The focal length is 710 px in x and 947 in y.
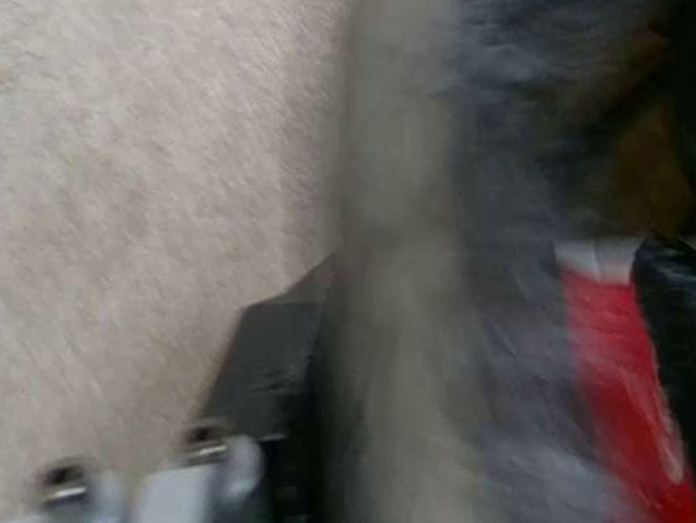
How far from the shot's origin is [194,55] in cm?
37.9

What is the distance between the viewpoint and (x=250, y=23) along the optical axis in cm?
39.0

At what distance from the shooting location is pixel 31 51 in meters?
0.366

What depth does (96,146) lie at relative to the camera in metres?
0.358

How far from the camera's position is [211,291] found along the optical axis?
1.156 ft

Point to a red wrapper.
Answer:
(634, 413)

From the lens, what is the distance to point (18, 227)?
0.343 meters

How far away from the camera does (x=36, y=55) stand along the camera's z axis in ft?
1.201
